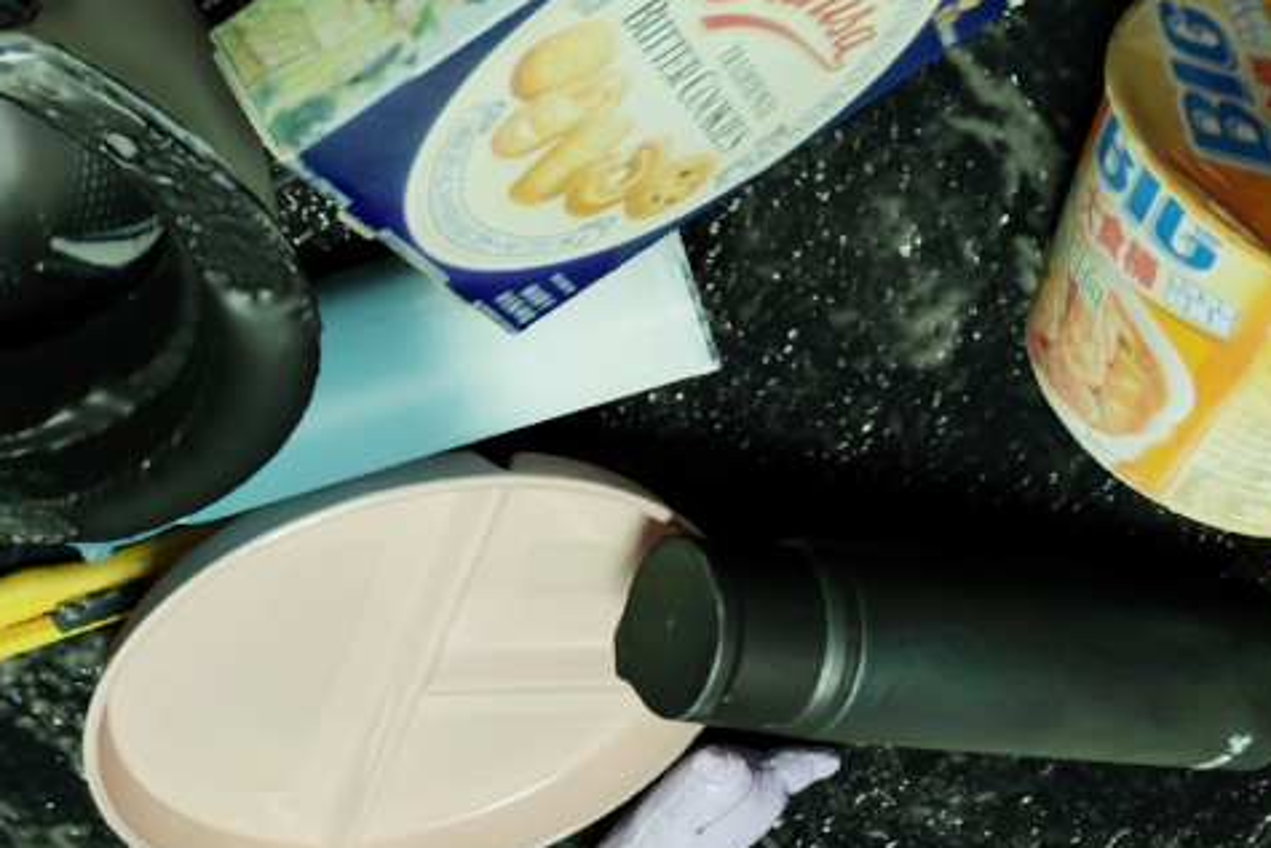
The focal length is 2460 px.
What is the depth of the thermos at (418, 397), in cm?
76.2
